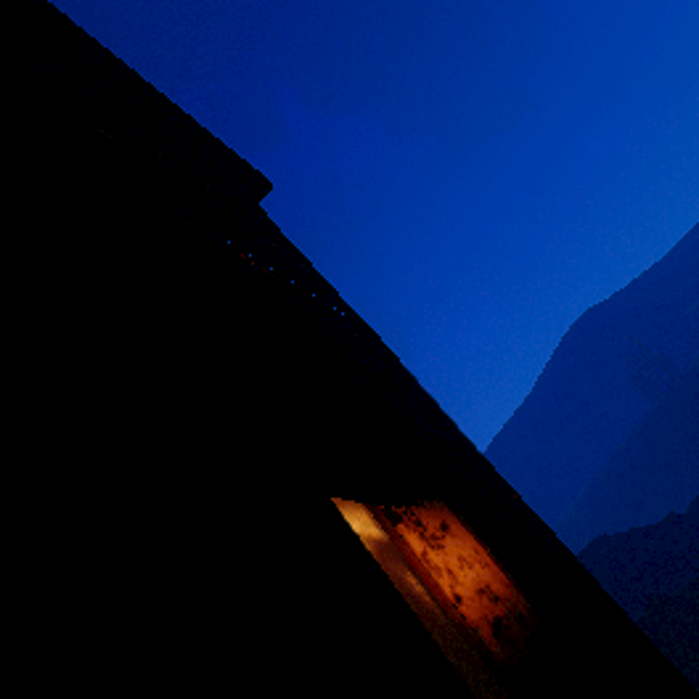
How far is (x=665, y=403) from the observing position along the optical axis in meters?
86.6

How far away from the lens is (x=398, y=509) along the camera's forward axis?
4.30 meters

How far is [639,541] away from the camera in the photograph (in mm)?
49625

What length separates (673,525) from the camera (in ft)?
167

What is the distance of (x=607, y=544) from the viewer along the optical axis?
2184 inches

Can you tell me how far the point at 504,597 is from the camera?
13.4ft

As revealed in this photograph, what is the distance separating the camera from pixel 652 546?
48.8 meters
